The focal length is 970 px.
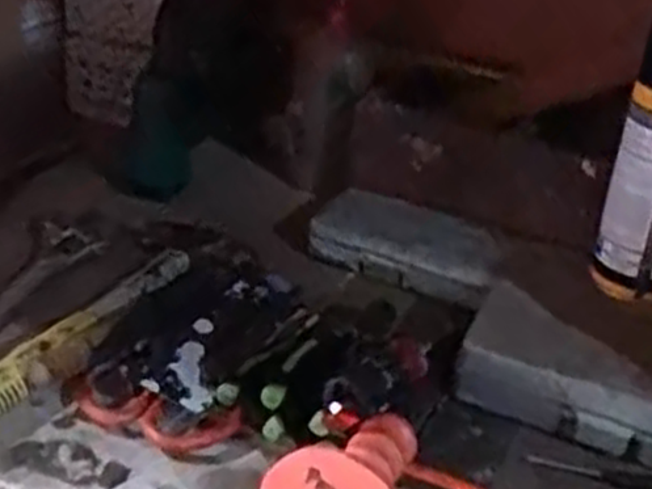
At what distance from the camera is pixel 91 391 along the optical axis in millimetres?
593

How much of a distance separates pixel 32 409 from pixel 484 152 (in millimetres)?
441

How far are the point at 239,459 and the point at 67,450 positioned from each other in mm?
101

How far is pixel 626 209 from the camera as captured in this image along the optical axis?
2.203ft

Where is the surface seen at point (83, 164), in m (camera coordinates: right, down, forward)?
(-0.228, -0.075, 0.894)

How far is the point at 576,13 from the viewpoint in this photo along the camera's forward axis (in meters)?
0.83

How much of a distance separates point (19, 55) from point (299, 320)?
17.90 inches

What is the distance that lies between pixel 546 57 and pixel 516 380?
0.36m

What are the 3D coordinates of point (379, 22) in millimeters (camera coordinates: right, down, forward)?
(45, -188, 827)

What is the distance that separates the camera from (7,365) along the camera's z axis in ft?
1.87

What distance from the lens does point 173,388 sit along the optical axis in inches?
22.37

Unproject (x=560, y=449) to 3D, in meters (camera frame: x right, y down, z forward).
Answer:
(0.140, 0.122, 0.590)

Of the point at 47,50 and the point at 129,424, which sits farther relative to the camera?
the point at 47,50

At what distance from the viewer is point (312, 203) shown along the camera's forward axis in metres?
0.82

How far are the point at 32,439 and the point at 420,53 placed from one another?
47.5 centimetres

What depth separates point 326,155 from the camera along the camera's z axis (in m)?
0.83

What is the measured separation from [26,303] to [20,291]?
2.0 centimetres

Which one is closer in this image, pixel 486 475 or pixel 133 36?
pixel 486 475

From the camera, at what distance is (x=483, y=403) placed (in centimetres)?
60.1

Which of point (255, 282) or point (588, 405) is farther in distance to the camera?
point (255, 282)

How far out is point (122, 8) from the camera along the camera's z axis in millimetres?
895

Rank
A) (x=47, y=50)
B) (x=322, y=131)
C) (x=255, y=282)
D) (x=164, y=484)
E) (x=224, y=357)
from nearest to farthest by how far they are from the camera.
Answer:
(x=164, y=484), (x=224, y=357), (x=255, y=282), (x=322, y=131), (x=47, y=50)

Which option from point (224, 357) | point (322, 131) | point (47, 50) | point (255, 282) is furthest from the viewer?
point (47, 50)
